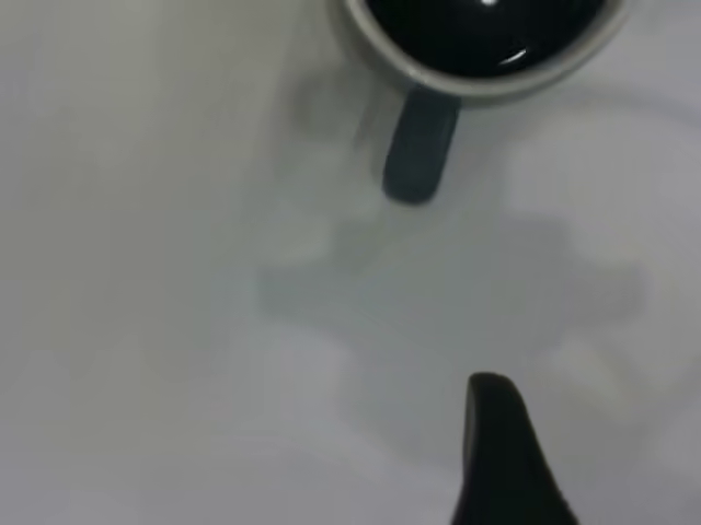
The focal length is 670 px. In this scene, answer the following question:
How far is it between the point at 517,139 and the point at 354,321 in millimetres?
110

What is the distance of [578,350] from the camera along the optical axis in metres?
0.308

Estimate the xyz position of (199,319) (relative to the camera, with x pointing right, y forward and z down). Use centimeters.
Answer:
(-7.6, 32.4, 2.4)

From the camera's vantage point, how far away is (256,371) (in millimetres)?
328

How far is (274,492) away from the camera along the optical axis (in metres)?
0.345

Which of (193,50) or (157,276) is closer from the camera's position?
(193,50)

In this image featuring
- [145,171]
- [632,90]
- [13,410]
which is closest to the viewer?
[632,90]

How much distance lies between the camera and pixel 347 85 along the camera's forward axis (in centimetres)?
28.8

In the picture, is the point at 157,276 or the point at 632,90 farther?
the point at 157,276

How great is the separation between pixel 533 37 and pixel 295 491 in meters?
0.241

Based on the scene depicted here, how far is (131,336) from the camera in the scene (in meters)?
0.330

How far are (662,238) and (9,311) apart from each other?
0.307 metres

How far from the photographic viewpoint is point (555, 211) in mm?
293

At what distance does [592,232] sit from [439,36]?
0.348ft

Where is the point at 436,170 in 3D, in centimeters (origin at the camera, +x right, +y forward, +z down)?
(3.3, 27.9, -4.2)

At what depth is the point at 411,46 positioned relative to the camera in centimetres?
27.5

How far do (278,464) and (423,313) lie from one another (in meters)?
0.109

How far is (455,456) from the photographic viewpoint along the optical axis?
0.097 m

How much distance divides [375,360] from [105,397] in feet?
0.454

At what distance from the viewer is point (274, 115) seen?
295 millimetres

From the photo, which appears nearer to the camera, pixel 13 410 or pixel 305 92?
pixel 305 92

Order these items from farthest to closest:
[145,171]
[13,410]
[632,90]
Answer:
[13,410]
[145,171]
[632,90]

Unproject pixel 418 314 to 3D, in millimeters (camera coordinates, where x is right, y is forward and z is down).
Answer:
(28, 311, 21)
